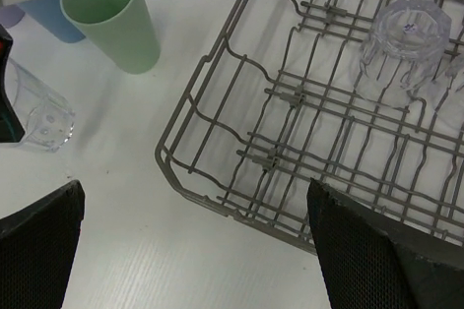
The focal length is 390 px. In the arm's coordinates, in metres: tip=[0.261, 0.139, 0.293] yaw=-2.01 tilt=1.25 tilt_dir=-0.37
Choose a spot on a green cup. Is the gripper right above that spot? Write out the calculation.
Green cup: at (102, 1)
Spot straight below the gripper: (247, 251)
Offset right in the picture ~ -0.150 m
Offset up in the picture ~ 0.281 m
Picture right, in the arm's axes = (cos(yaw), sin(yaw)) = (cos(-2.01), sin(-2.01)) = (-0.425, -0.905)
Picture up, in the arm's axes = (-sin(yaw), cos(yaw)) = (0.905, -0.425)
Move = offset right * picture right + offset up * picture up = -0.150 * (-0.425, -0.905) + 0.281 * (0.905, -0.425) = (0.318, 0.016) m
Target = tip + move = (0.261, 0.139) + (0.318, 0.016) = (0.579, 0.155) m
Length of the move = sqrt(0.318**2 + 0.016**2) = 0.318 m
Lined up (within 0.02 m)? 0.318 >= 0.02, so no
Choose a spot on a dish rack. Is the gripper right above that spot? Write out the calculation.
Dish rack: at (269, 119)
Spot straight below the gripper: (247, 251)
Offset right in the picture ~ 0.033 m
Offset up in the picture ~ 0.146 m
Picture right, in the arm's axes = (cos(yaw), sin(yaw)) = (cos(-2.01), sin(-2.01)) = (-0.425, -0.905)
Picture up, in the arm's axes = (-sin(yaw), cos(yaw)) = (0.905, -0.425)
Move = offset right * picture right + offset up * picture up = 0.033 * (-0.425, -0.905) + 0.146 * (0.905, -0.425) = (0.118, -0.092) m
Target = tip + move = (0.261, 0.139) + (0.118, -0.092) = (0.379, 0.047) m
Length of the move = sqrt(0.118**2 + (-0.092)**2) = 0.150 m
Lined up (within 0.02 m)? 0.150 >= 0.02, so no
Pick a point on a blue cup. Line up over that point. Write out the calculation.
Blue cup: at (43, 9)
Spot straight below the gripper: (247, 251)
Offset right in the picture ~ -0.223 m
Offset up in the picture ~ 0.277 m
Picture right, in the arm's axes = (cos(yaw), sin(yaw)) = (cos(-2.01), sin(-2.01)) = (-0.425, -0.905)
Picture up, in the arm's axes = (-sin(yaw), cos(yaw)) = (0.905, -0.425)
Move = offset right * picture right + offset up * picture up = -0.223 * (-0.425, -0.905) + 0.277 * (0.905, -0.425) = (0.345, 0.084) m
Target = tip + move = (0.261, 0.139) + (0.345, 0.084) = (0.606, 0.223) m
Length of the move = sqrt(0.345**2 + 0.084**2) = 0.355 m
Lined up before the move (within 0.02 m)? 0.355 >= 0.02, so no
